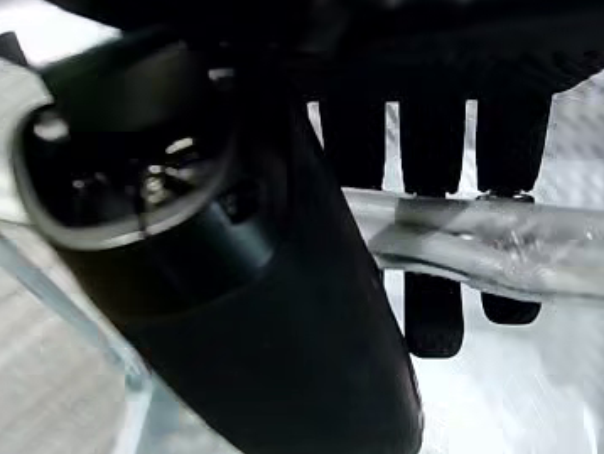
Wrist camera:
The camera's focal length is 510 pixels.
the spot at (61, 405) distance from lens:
29 in
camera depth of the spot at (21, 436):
29 in
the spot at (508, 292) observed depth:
3 in
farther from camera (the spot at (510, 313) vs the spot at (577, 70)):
the spot at (510, 313)
